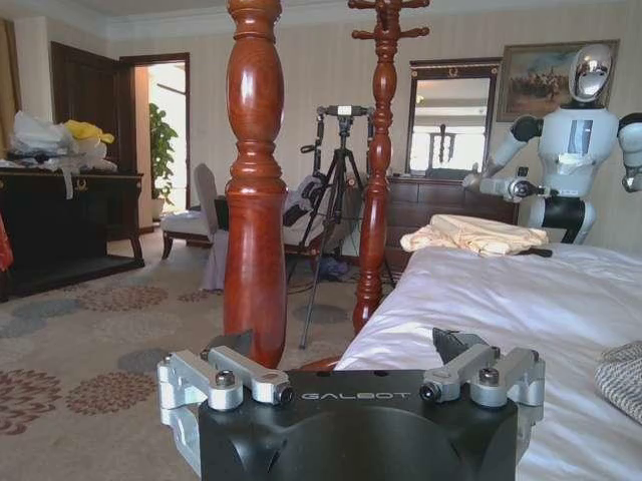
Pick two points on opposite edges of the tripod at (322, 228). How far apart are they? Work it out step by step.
True size ≈ 129.9 cm
Edges: (303, 347), (342, 106)
Apparent size = √((342 - 303)² + (347 - 106)²) = 244 px
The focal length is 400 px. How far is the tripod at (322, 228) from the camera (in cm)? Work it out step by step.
Depth = focal length · true size / apparent size = 400 · 129.9 / 244 = 213.0 cm
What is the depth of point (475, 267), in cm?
104.8
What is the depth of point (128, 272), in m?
3.198
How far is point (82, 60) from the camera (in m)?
4.041
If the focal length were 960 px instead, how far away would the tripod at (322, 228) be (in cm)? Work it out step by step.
Depth = focal length · true size / apparent size = 960 · 129.9 / 244 = 511.1 cm
